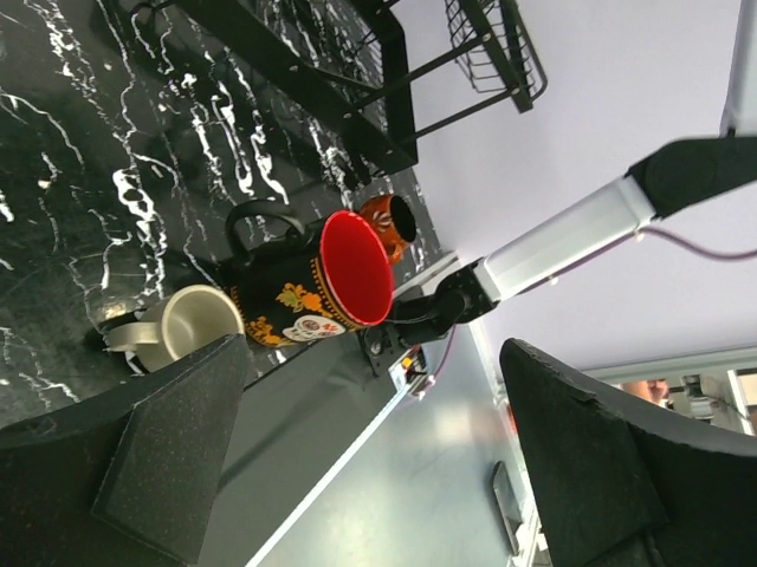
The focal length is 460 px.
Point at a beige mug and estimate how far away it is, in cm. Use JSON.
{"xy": [198, 315], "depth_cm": 35.7}
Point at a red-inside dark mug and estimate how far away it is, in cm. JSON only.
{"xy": [309, 286], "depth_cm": 37.0}
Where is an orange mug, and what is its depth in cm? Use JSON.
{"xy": [387, 213], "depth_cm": 59.5}
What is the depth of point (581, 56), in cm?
72.0
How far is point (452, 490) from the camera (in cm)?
66.8
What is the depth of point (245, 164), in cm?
47.9
